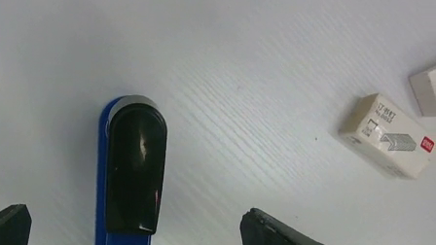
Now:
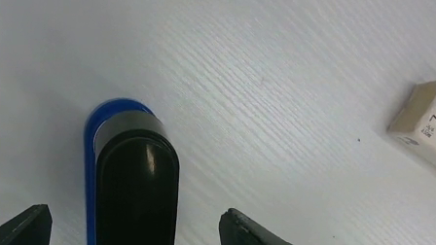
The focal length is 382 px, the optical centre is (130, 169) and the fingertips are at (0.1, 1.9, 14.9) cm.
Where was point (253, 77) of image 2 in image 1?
[231, 85]
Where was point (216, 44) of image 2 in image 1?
[203, 59]
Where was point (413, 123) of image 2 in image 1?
[356, 126]
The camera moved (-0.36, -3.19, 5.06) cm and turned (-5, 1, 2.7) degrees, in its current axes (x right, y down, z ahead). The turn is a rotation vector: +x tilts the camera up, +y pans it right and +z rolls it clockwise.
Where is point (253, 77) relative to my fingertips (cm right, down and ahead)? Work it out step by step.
Same point in image 1: (231, 85)
Lens distortion: small
With the camera's turn undone = (231, 85) rotated by (5, -1, -2.7) degrees = (221, 45)
Shift in x = 221 - 253 = -32 px
Pixels from centre = 221 - 130 = 91 px
Depth = (focal length * move right - pixels from centre * move ahead) / shift = (382 * (-0.36) - 91 * 5.06) / (-32) = (-137.52 - 460.46) / (-32) = -597.98 / (-32) = 18.7 cm
Right of the camera = (x - centre x) * depth / focal length = (253 - 130) * 18.7 / 382 = 6.0 cm
Down from the camera = (y - centre y) * depth / focal length = (77 - 169) * 18.7 / 382 = -4.5 cm
From the fingertips = (right, down, depth) - fingertips = (6.0, -4.5, 18.7) - (0.1, 1.9, 14.9) = (5.9, -6.4, 3.8) cm
Is that point where the fingertips would close? no
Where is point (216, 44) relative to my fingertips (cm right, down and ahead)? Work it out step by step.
Same point in image 1: (203, 59)
Lens distortion: small
With the camera's turn undone = (203, 59) rotated by (5, -1, -2.7) degrees = (192, 19)
Shift in y = 19 - 44 = -25 px
Pixels from centre = 19 - 169 = -150 px
Depth = (focal length * move down - pixels from centre * move ahead) / shift = (382 * (-3.19) - (-150) * 5.06) / (-25) = (-1218.58 - (-759)) / (-25) = -459.58 / (-25) = 18.4 cm
Right of the camera = (x - centre x) * depth / focal length = (216 - 130) * 18.4 / 382 = 4.1 cm
Down from the camera = (y - centre y) * depth / focal length = (44 - 169) * 18.4 / 382 = -6.0 cm
From the fingertips = (right, down, depth) - fingertips = (4.1, -6.0, 18.4) - (0.1, 1.9, 14.9) = (4.0, -7.9, 3.5) cm
Is that point where the fingertips would close? no
